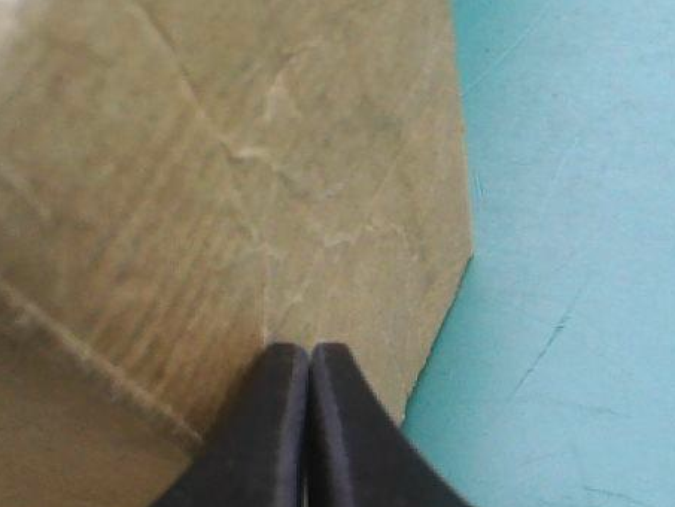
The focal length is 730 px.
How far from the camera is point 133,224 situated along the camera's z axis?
83 mm

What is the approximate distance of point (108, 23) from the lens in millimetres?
71

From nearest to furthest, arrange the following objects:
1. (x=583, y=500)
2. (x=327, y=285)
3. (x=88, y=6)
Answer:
(x=88, y=6) → (x=327, y=285) → (x=583, y=500)

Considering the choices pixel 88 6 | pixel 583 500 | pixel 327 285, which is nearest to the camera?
pixel 88 6

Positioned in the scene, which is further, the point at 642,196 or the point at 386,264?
the point at 642,196

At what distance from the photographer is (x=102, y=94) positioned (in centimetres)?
7.3

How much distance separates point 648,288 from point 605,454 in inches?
1.93

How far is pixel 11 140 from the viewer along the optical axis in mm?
65

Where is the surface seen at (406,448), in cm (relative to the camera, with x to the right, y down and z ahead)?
(0.8, 2.3, 8.9)

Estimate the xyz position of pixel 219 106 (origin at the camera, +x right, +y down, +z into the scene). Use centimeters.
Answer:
(-1.5, -1.9, 9.1)

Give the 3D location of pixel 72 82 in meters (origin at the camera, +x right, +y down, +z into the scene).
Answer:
(-0.026, -0.016, 0.069)

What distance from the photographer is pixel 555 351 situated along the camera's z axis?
219 millimetres

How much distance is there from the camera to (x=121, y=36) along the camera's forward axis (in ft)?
0.240

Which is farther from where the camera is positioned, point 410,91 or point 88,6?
point 410,91

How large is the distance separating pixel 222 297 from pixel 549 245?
5.95 inches

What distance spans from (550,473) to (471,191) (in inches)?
3.48

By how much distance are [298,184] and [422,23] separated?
0.047 metres

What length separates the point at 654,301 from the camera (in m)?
0.219

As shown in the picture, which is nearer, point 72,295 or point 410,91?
point 72,295

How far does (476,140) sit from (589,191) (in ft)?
0.131

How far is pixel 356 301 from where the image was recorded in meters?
0.154

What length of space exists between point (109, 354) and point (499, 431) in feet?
0.499

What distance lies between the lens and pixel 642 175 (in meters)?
0.234
